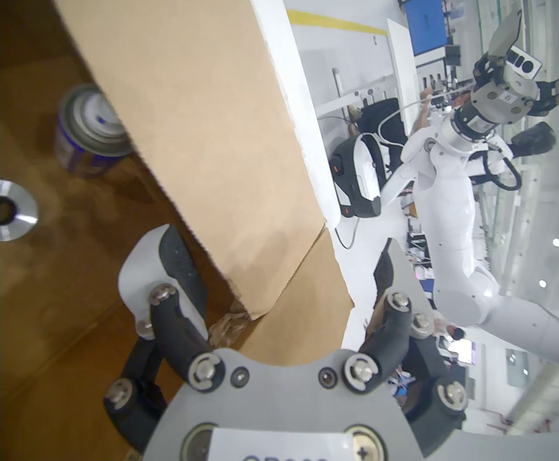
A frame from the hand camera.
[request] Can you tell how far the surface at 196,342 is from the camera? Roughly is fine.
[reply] 7 cm.
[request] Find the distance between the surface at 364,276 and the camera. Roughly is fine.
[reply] 254 cm.
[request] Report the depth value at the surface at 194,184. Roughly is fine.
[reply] 10 cm.
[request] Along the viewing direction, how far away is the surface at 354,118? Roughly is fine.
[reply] 214 cm.
